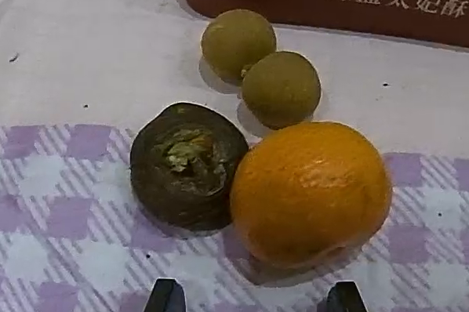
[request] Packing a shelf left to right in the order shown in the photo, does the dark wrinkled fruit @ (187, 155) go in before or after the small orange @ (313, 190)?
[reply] before
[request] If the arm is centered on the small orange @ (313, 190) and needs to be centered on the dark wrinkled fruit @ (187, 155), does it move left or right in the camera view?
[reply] left
